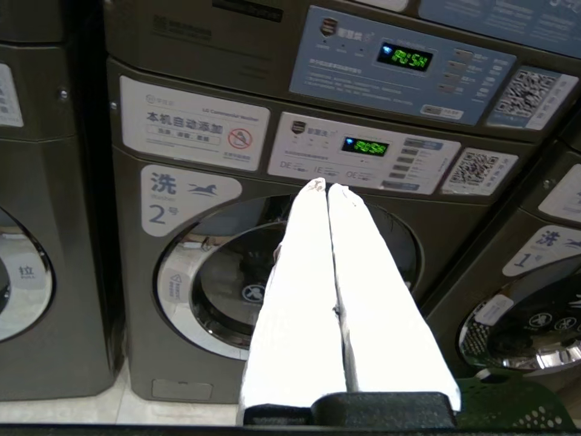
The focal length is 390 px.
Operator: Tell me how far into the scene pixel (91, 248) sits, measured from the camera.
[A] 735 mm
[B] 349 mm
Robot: A
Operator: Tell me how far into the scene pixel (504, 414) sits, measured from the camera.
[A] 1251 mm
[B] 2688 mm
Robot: A
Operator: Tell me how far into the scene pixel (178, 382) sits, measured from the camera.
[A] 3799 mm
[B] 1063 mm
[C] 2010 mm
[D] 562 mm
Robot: B
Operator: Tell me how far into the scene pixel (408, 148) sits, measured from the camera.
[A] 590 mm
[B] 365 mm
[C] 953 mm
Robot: A
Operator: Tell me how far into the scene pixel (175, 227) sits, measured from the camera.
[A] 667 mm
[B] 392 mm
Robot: A
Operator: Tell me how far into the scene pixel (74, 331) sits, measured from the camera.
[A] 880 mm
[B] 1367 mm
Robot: A
